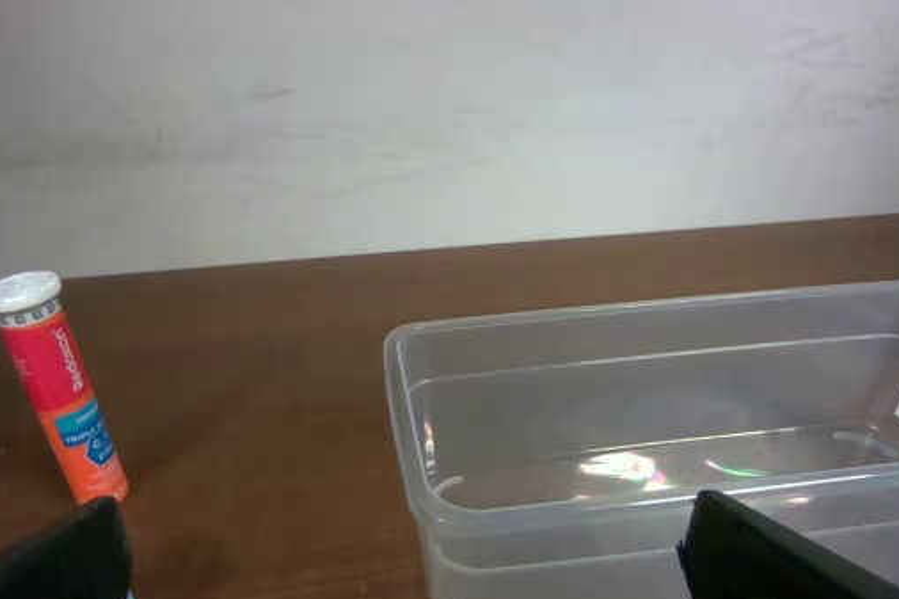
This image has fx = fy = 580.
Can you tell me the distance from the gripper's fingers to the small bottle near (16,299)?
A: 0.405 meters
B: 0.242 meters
B
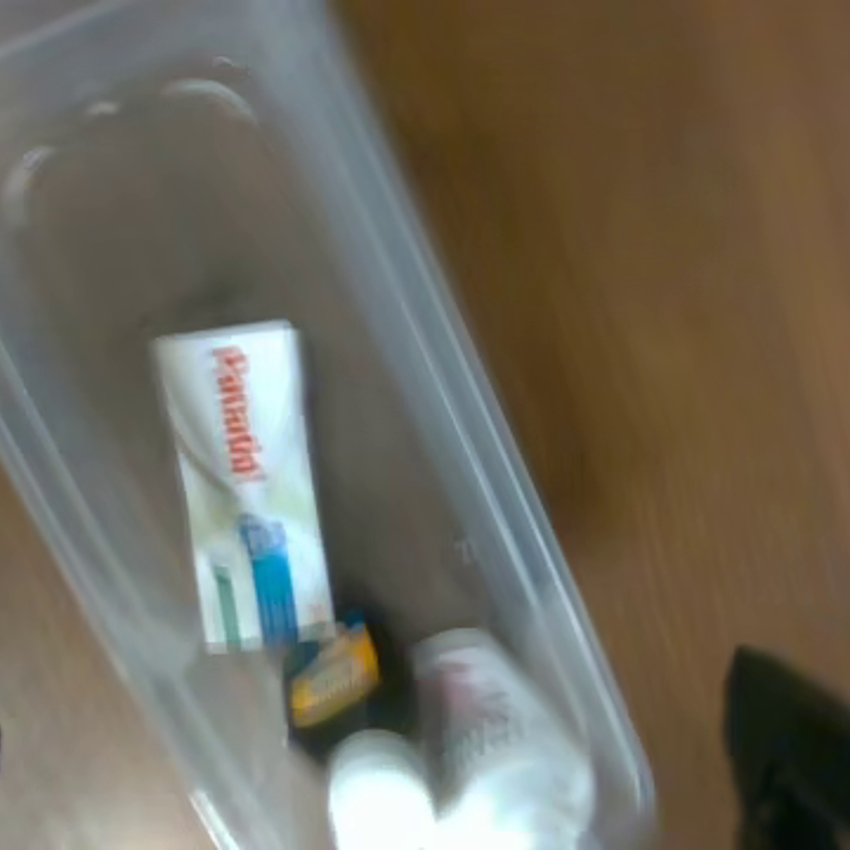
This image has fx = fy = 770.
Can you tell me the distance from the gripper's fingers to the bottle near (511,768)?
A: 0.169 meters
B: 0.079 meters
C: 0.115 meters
A
